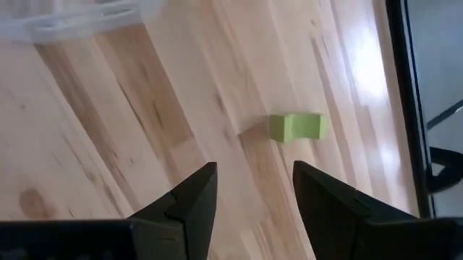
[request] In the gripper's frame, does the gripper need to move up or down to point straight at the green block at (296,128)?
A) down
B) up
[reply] A
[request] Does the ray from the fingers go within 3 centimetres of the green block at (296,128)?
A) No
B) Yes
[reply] A
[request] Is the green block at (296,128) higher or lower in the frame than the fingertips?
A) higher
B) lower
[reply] A
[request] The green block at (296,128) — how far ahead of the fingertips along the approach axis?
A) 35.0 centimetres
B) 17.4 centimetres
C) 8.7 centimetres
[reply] B
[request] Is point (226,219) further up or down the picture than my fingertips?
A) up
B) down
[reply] B
